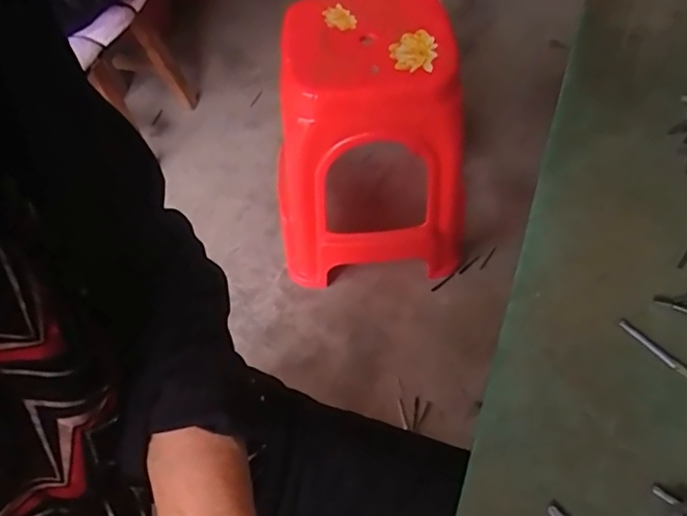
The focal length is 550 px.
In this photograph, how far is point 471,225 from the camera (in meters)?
1.323

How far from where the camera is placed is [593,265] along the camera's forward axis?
1.666 feet

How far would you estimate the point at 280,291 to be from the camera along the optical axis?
49.67 inches

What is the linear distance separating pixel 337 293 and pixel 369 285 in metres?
0.075

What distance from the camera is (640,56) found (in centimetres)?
66.6

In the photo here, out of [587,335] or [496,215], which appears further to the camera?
[496,215]

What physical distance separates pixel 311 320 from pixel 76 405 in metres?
0.942

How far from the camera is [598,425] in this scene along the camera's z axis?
0.424 m

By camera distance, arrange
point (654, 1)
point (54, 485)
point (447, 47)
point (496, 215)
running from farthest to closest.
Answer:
point (496, 215), point (447, 47), point (654, 1), point (54, 485)

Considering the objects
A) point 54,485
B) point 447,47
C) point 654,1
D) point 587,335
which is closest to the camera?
point 54,485

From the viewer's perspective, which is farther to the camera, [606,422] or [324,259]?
[324,259]

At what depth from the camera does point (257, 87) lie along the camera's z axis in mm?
1641

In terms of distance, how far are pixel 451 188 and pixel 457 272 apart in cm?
21.9

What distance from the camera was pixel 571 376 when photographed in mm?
447

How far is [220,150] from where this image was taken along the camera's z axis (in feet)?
5.160

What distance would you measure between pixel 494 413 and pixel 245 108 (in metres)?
1.348

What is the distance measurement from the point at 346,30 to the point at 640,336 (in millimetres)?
772

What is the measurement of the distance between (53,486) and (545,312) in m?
0.402

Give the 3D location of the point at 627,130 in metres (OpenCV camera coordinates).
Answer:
(0.308, -0.138, 0.605)

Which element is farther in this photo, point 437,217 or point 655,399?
point 437,217

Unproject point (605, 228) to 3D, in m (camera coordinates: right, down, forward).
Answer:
(0.252, -0.028, 0.532)

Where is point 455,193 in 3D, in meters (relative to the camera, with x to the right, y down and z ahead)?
(0.229, -0.132, 1.123)

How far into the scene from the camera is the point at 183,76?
1.625 meters
